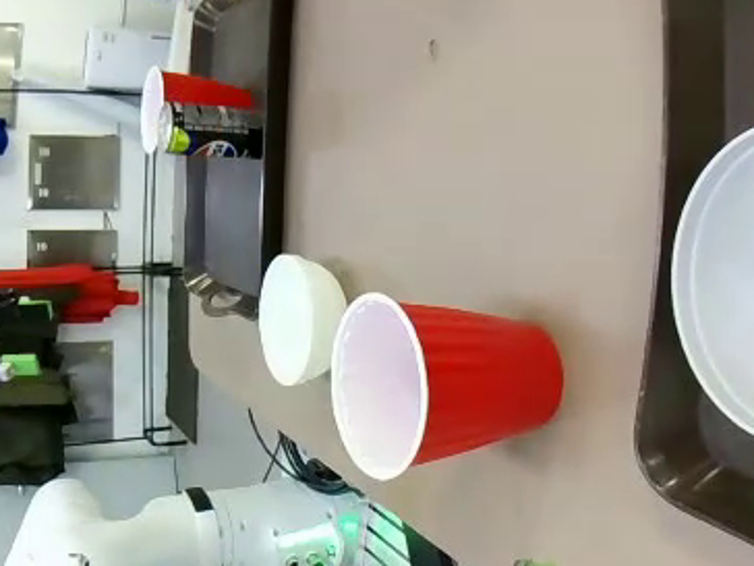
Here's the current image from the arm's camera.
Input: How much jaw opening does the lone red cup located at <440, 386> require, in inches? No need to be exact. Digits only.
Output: 3
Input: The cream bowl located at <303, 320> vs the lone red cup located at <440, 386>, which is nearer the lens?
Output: lone red cup
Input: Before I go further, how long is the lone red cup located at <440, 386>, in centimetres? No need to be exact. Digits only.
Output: 13
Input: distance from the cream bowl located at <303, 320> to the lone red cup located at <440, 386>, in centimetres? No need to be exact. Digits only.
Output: 27
